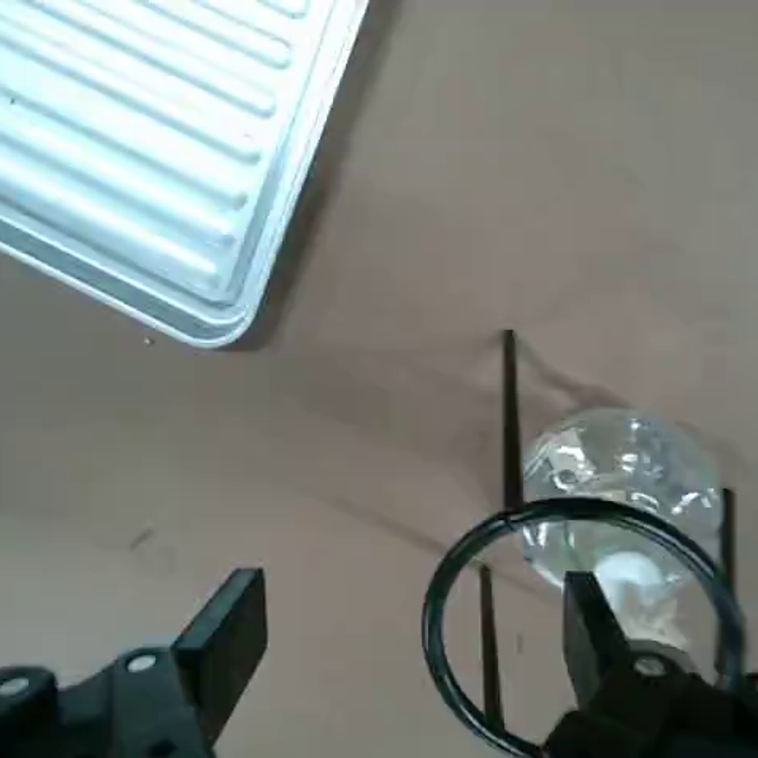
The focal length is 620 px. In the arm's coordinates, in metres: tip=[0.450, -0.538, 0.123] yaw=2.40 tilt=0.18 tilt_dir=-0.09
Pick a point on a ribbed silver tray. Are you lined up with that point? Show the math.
Ribbed silver tray: at (127, 141)
Going straight down, the gripper lands at: (477, 435)
Error right in the image ≈ -0.156 m
Error up in the image ≈ 0.130 m
Image right, in the arm's axes = (cos(yaw), sin(yaw)) = (cos(2.40), sin(2.40)) = (-0.737, 0.675)
Image up, in the arm's axes = (-sin(yaw), cos(yaw)) = (-0.675, -0.737)
Move = error right × image right + error up × image up = -0.156 × (-0.737, 0.675) + 0.130 × (-0.675, -0.737) = (0.027, -0.201) m
Target = tip + move = (0.450, -0.538) + (0.027, -0.201) = (0.477, -0.739) m
Length of the move = √(0.027² + (-0.201)²) = 0.203 m
Lined up (within 0.02 m)? 0.203 ≥ 0.02, so no
